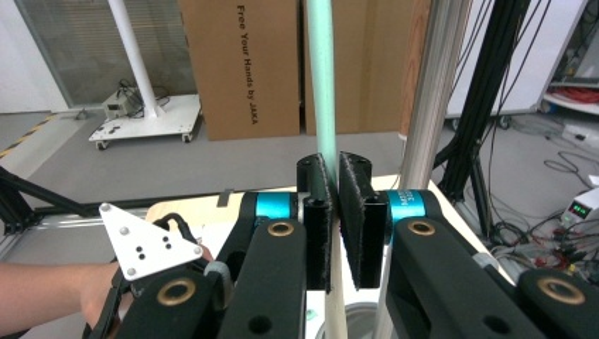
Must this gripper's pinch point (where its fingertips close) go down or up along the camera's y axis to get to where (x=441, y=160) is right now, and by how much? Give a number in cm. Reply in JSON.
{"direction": "up", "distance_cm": 4.4}

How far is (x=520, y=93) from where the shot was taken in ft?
6.700

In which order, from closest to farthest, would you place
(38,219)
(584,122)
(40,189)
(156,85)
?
(40,189), (38,219), (584,122), (156,85)

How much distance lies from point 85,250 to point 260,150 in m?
1.024

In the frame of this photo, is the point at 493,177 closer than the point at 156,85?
Yes

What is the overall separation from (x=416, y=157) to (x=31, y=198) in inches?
78.68

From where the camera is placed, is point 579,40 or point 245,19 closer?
point 245,19

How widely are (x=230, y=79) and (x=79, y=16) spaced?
4.406 feet

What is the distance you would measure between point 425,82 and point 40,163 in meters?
2.434

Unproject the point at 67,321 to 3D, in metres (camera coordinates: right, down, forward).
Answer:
(-0.839, 0.551, 1.098)

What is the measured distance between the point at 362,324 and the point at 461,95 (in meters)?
1.867

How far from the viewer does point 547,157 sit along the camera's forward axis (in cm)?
176.6

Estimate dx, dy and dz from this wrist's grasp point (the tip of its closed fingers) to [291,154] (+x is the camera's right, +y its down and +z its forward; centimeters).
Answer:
(-5.8, -9.1, 175.5)

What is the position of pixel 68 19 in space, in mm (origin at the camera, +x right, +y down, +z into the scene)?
(-1659, -1073, 2185)

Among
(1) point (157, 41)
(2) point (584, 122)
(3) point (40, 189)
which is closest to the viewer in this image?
(3) point (40, 189)

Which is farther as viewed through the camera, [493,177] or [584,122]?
[584,122]

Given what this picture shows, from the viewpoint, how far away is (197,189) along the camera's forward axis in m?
1.630

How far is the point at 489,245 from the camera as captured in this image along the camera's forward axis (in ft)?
4.066

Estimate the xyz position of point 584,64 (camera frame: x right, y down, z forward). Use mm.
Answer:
(2013, -740, 2164)

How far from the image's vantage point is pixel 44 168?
6.067 ft

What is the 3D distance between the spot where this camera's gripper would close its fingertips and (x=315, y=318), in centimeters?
34.8

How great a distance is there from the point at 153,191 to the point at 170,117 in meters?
0.722

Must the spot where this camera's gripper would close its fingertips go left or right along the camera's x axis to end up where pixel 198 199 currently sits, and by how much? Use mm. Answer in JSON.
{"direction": "left", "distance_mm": 218}

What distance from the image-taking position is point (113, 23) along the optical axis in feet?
7.287

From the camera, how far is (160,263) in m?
0.257

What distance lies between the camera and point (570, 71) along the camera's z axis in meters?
2.198

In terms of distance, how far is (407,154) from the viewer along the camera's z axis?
0.195m
